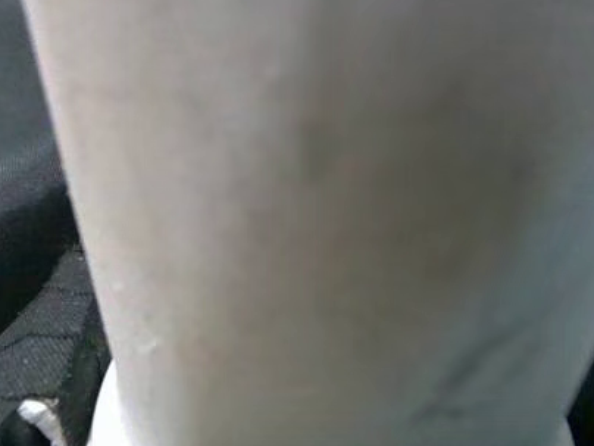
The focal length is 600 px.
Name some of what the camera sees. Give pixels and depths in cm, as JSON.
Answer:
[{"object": "leg", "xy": [337, 150], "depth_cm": 4.5}]

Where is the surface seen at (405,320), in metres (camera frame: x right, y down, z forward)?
(0.009, 0.008, 0.053)

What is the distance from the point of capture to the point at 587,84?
48mm

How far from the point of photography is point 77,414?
2.52 inches

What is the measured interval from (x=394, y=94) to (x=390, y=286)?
16 mm

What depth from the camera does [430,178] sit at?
1.84 inches

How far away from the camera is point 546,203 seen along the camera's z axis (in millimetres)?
52

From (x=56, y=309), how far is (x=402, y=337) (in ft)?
0.135

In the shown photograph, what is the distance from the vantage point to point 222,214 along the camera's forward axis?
0.161ft

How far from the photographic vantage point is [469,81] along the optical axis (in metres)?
0.043

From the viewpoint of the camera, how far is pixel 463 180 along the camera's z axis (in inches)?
1.87

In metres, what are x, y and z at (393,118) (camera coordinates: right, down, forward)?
(0.007, -0.008, 0.044)

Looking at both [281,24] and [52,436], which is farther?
[52,436]

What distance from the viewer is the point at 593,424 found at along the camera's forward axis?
6.9 cm
